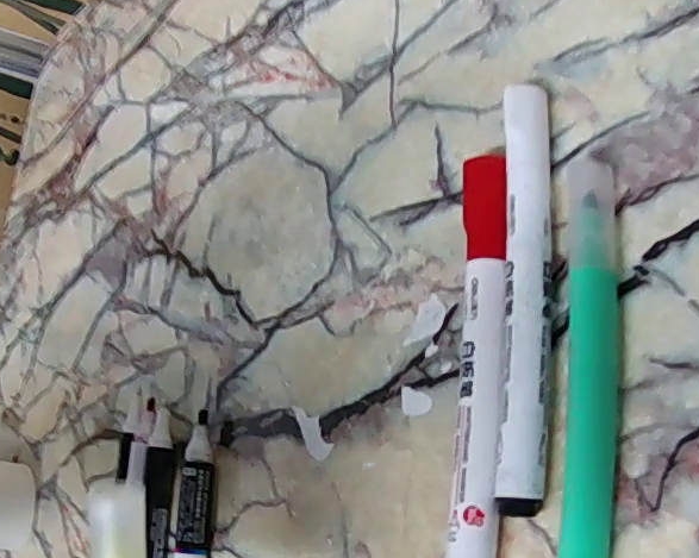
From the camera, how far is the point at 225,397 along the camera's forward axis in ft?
1.249

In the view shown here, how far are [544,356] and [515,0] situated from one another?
146 millimetres

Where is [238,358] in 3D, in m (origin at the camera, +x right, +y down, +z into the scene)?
(-0.053, 0.038, 0.379)

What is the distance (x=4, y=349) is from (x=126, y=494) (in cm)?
52.8

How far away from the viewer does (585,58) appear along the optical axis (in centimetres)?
26.7

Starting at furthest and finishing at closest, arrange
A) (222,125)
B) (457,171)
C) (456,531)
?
(222,125) → (457,171) → (456,531)

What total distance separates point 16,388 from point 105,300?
0.167 m

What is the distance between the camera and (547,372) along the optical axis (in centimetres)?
24.0

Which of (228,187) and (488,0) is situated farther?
(228,187)

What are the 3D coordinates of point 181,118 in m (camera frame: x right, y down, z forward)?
(-0.103, -0.102, 0.490)

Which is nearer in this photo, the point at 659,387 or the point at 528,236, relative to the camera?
the point at 659,387

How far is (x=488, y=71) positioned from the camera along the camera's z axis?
30.1cm

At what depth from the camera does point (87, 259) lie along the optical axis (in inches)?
21.76

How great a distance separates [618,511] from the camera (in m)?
0.217

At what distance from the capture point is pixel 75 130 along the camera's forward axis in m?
0.646

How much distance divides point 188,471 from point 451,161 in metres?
0.187

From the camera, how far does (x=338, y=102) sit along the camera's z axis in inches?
14.52
